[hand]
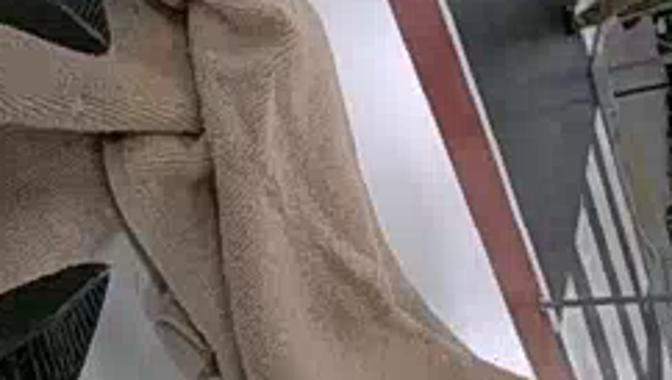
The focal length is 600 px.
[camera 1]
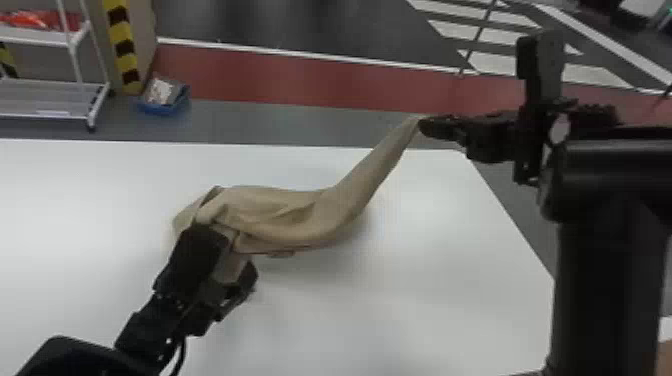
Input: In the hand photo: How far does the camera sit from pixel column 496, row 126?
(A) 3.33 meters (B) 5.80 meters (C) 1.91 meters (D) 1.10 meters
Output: (A) 3.33 meters
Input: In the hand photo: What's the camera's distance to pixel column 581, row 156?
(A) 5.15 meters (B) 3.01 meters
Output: (A) 5.15 meters
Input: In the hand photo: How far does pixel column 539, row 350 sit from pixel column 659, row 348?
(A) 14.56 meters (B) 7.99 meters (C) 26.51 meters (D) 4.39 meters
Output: (D) 4.39 meters
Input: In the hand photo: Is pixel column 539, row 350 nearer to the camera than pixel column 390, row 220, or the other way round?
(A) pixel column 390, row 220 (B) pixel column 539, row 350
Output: (A) pixel column 390, row 220
